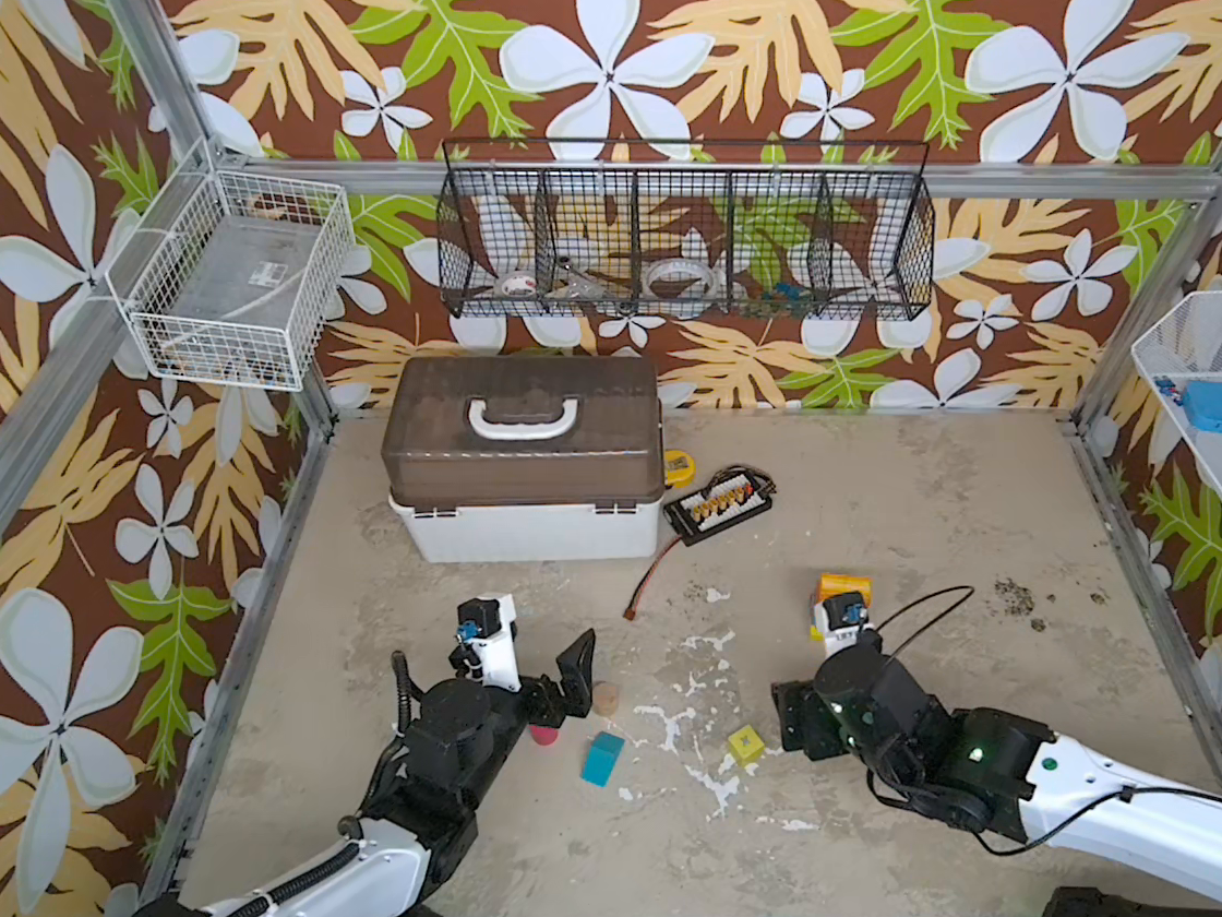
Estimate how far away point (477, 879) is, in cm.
81.1
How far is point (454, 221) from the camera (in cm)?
97.9
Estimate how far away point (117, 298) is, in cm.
74.0
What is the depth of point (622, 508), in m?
0.941
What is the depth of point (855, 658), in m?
0.630
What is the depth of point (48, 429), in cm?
67.0
